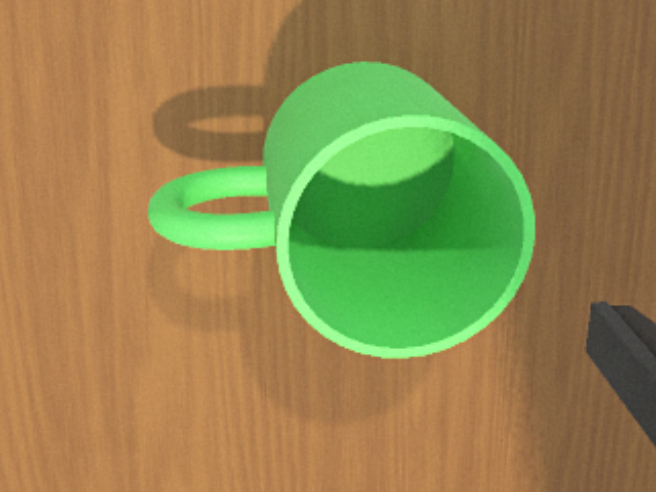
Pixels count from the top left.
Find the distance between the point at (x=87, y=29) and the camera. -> 0.272 m.
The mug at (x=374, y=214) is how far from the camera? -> 0.305 m.
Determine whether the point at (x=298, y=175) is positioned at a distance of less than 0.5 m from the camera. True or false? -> True.
